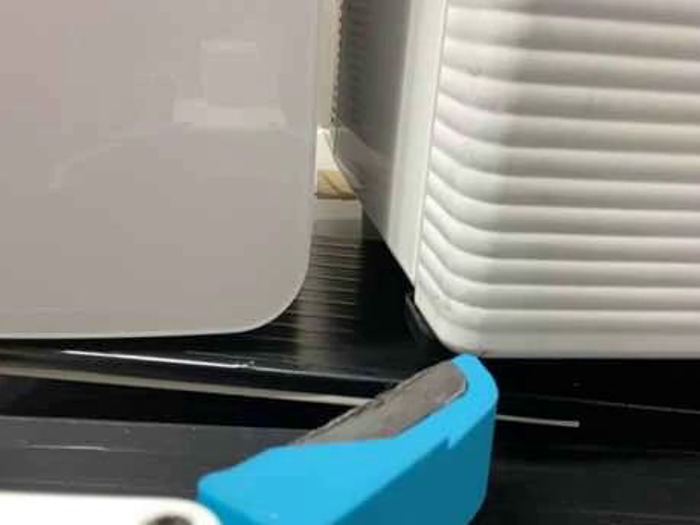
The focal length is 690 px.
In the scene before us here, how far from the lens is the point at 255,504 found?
3.29 inches

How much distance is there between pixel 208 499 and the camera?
3.34 inches

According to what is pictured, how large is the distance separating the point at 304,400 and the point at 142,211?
9.5cm

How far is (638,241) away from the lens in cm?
21.7

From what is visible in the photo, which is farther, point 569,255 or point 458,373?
point 569,255

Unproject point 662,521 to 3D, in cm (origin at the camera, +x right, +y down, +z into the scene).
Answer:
(10.6, 8.7, 22.6)

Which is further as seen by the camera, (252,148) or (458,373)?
(252,148)

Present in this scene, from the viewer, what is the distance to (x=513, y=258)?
0.216 meters

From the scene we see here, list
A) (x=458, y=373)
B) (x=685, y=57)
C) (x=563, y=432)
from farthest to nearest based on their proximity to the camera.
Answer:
(x=563, y=432), (x=685, y=57), (x=458, y=373)

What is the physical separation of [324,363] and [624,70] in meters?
0.154

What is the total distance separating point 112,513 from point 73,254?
0.637ft

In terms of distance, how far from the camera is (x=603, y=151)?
0.671 feet

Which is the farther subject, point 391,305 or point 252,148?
point 391,305

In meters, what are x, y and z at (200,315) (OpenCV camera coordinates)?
(-0.057, 0.020, 0.266)

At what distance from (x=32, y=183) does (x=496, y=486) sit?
7.49 inches

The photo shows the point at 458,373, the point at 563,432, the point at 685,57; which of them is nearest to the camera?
the point at 458,373

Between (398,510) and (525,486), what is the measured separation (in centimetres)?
15.9

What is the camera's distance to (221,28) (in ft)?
0.737

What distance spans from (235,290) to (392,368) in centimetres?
7.1

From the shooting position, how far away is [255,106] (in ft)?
0.771

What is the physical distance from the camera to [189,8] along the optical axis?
0.222 meters

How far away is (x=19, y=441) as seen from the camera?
242 millimetres

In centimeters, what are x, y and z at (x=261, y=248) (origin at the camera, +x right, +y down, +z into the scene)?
(-3.3, -0.5, 25.7)
